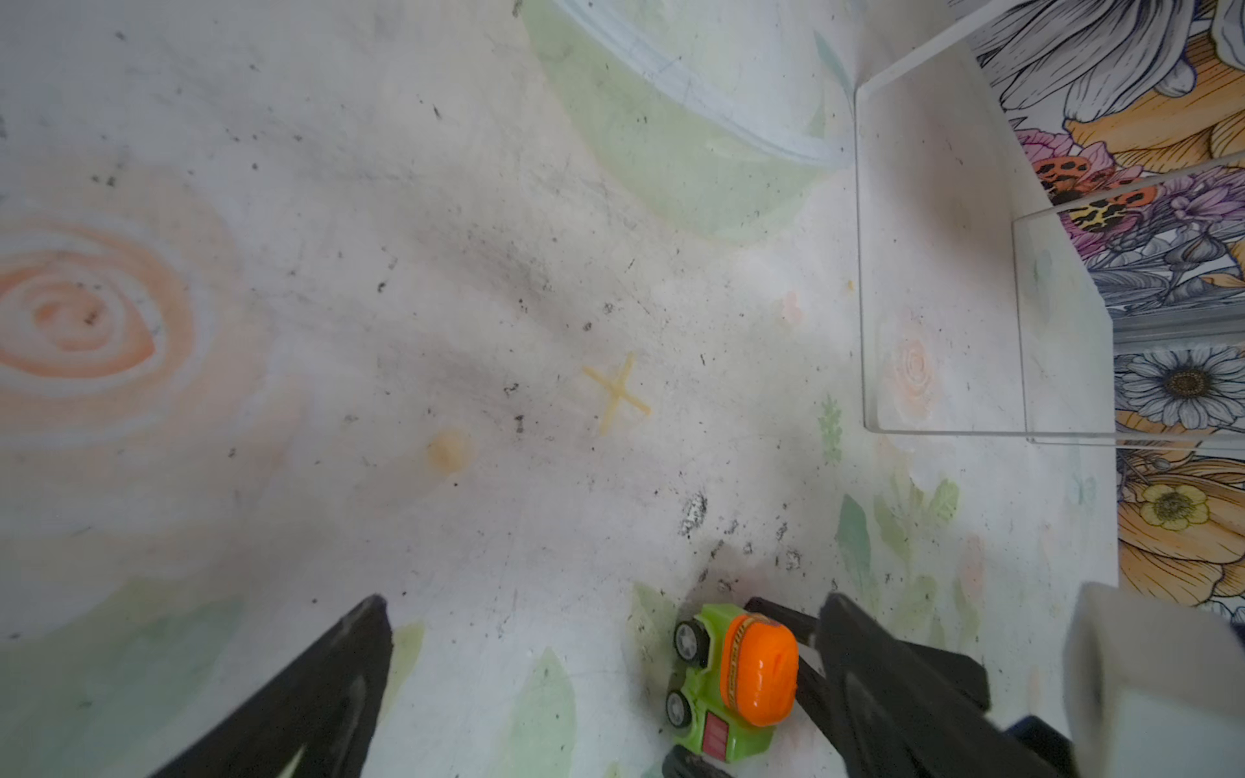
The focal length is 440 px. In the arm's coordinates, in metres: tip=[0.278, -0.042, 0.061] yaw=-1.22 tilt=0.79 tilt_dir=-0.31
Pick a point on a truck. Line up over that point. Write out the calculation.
Truck: pixel (731, 679)
Going straight down, the gripper lands at: (516, 566)
Offset right in the image ≈ 0.065 m
Offset up in the image ≈ -0.038 m
Image right, in the arm's axes = (cos(yaw), sin(yaw)) = (cos(-1.22), sin(-1.22)) = (0.344, -0.939)
Image up, in the arm's axes = (-sin(yaw), cos(yaw)) = (0.939, 0.344)
Move = offset right * image right + offset up * image up = 0.065 * (0.344, -0.939) + (-0.038) * (0.939, 0.344) = (-0.013, -0.074) m
Target = tip + move = (0.278, -0.042) + (-0.013, -0.074) = (0.265, -0.116) m
Length of the move = sqrt((-0.013)^2 + (-0.074)^2) = 0.075 m
Lined up to begin with (within 0.02 m)? 0.075 >= 0.02, so no
